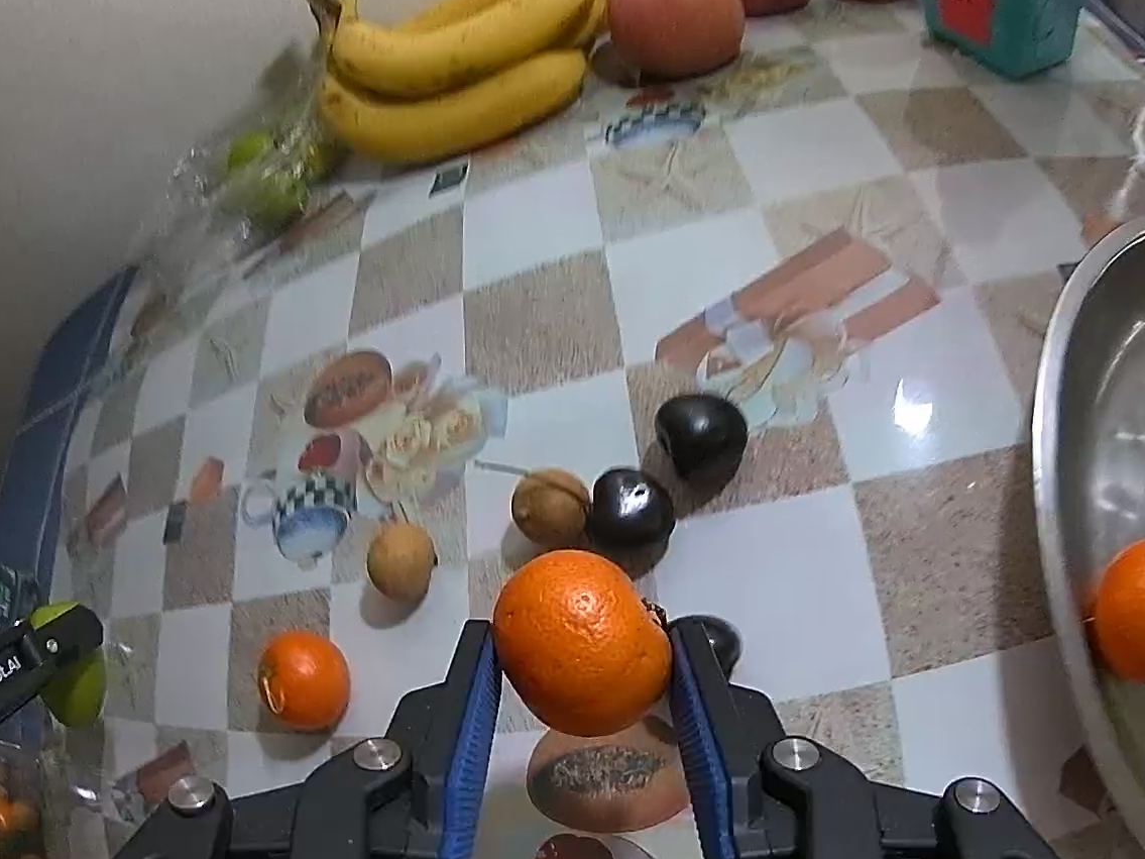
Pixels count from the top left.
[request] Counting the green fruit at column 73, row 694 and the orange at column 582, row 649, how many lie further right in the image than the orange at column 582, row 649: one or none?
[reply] none
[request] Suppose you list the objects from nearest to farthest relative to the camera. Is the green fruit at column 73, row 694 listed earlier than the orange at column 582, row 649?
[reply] no
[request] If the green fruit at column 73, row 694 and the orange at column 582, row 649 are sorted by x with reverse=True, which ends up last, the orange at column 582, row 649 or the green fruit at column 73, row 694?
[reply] the green fruit
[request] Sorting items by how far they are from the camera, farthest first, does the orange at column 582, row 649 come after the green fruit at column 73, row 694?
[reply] yes
